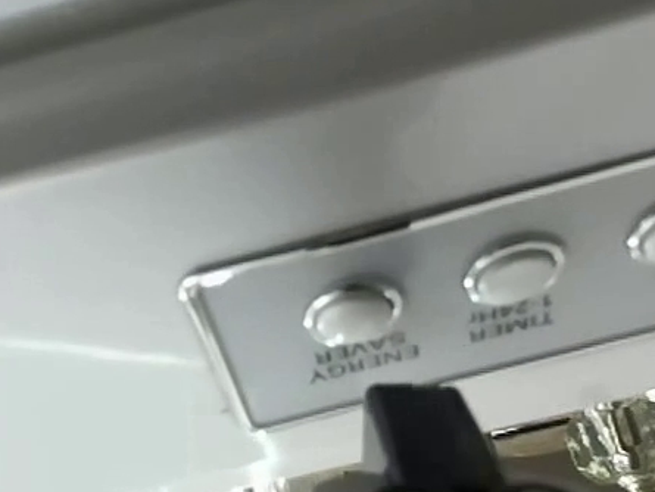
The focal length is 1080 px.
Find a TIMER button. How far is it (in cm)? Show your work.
Pixel: (512, 273)
Opposite edges: (468, 292), (564, 255)
Size in the image = √((564 - 468)² + (292 - 255)²) = 103 px
Physical size ≈ 1.5 cm
Depth = focal length · physical size / size in the image = 1080 · 1.5 / 103 = 15.7 cm
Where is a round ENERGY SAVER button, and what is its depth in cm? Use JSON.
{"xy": [353, 315], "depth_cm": 17.0}
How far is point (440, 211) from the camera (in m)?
0.155
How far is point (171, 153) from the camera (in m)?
0.139
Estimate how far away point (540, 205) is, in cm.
15.5
